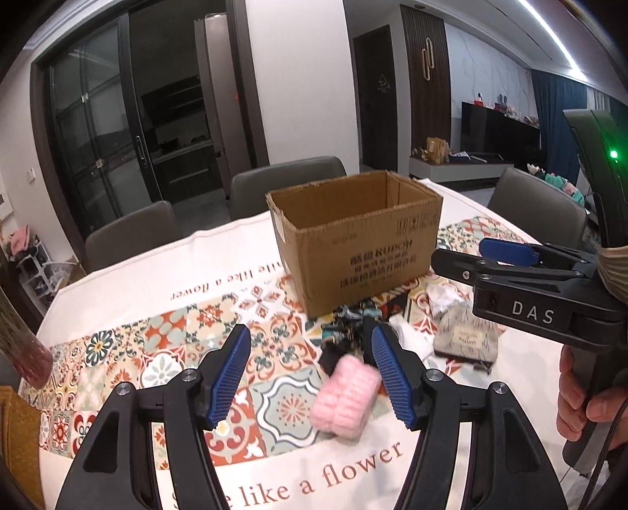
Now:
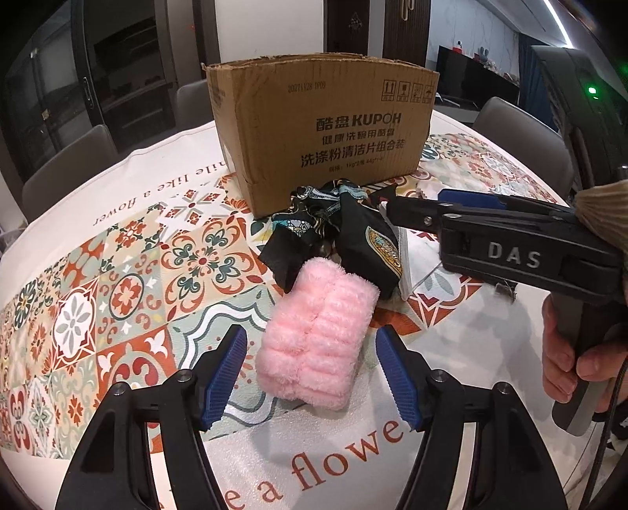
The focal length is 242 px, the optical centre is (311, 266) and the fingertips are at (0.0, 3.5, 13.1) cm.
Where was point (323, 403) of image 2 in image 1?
[344, 434]
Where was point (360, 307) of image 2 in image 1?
[368, 385]
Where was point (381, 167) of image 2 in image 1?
[398, 277]
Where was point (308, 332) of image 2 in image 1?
[339, 396]
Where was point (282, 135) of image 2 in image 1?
[327, 271]
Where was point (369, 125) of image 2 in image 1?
[387, 253]
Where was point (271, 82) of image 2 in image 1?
[321, 240]
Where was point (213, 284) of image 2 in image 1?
[280, 363]
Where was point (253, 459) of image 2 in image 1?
[299, 467]
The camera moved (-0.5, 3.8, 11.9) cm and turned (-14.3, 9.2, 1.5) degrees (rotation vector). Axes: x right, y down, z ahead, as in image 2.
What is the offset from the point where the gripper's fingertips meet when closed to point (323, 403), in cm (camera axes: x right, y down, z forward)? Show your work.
Same point in image 1: (344, 434)
Lens distortion: too large to triangulate
Estimated depth ≈ 11.4 cm
Right of the camera ≈ 0.6 cm
Down from the camera ≈ 7.3 cm
Offset = (right, down, depth) - fingertips = (0.6, 7.3, 11.4) - (0.0, 3.5, 13.1) = (0.6, 3.8, -1.7) cm
If I closed now, would that point be between the fingertips? no
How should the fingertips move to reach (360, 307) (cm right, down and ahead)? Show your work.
Same point in image 1: (368, 385)
Lens distortion: too large to triangulate
Estimated depth ≈ 13.3 cm
Right of the camera = (x - centre x) * depth / focal length = (360 - 311) * 13.3 / 242 = 2.7 cm
Down from the camera = (y - centre y) * depth / focal length = (307 - 266) * 13.3 / 242 = 2.3 cm
Offset = (right, down, depth) - fingertips = (2.7, 2.3, 13.3) - (0.0, 3.5, 13.1) = (2.7, -1.2, 0.2) cm
If I closed now, would that point be between the fingertips? maybe
